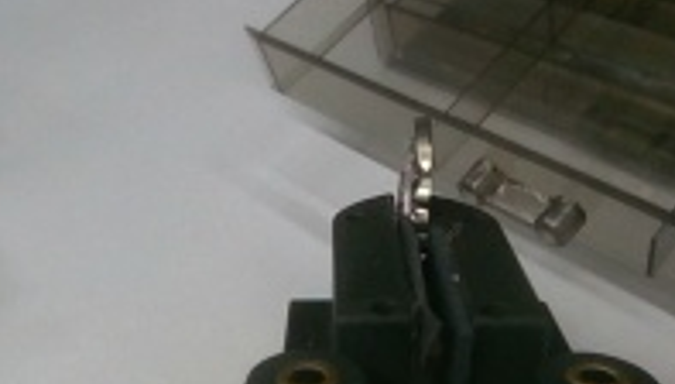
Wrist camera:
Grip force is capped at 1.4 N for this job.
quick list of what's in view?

black gripper, two small metal parts, clear smoky plastic tray, white surface

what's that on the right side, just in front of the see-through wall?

It's a small shiny metal clip-like part with a raised bit at each end.

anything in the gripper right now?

yes, a small shiny metal piece

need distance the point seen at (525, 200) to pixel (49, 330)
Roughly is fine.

Just about 181 millimetres.

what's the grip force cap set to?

The grip force cap is 1.4 N.

